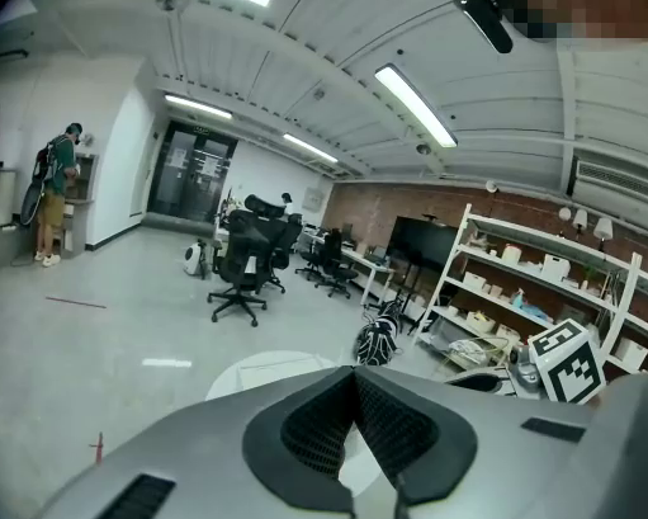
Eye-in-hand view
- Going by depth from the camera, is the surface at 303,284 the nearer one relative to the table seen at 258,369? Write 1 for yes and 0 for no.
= 0
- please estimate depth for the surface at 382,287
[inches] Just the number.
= 141.3
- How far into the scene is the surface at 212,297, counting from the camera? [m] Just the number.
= 2.054
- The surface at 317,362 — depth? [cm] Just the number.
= 54.3
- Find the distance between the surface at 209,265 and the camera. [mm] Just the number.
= 2687
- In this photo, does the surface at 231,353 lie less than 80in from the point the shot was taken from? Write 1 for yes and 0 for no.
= 1
